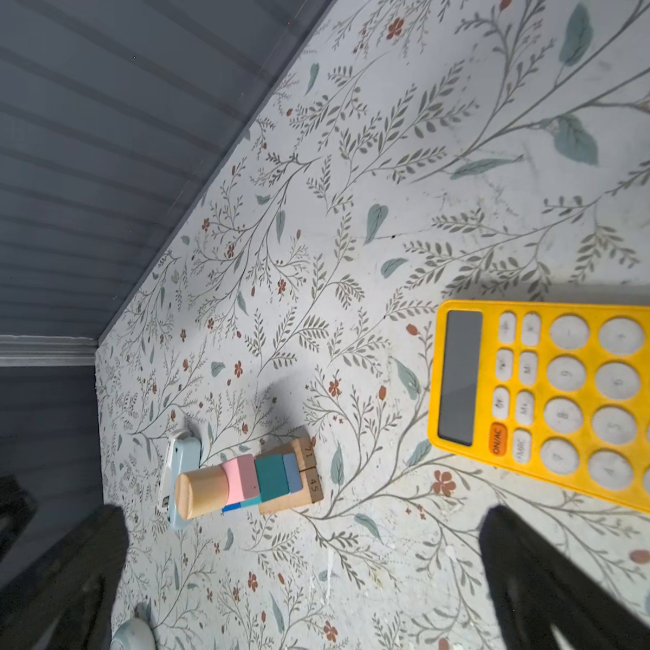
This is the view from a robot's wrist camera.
Prompt: Cutting a strip off one side of this photo to lose the tan cylinder at <201, 486> but keep the yellow calculator, which side should I cut, left or right?
Response: left

Prompt: Which of the tan cylinder at <201, 486> or the yellow calculator could a straight wire from the camera reach using the shorter length?
Response: the yellow calculator

Prompt: After a horizontal flip of the image, would the yellow calculator sit on the right side of the tan cylinder at <201, 486>?
Response: no

Prompt: If a depth map placed the pink block at <241, 472> at the distance where the yellow calculator really is, would the mapped distance for the pink block at <241, 472> be too low or too high?
Response: too low

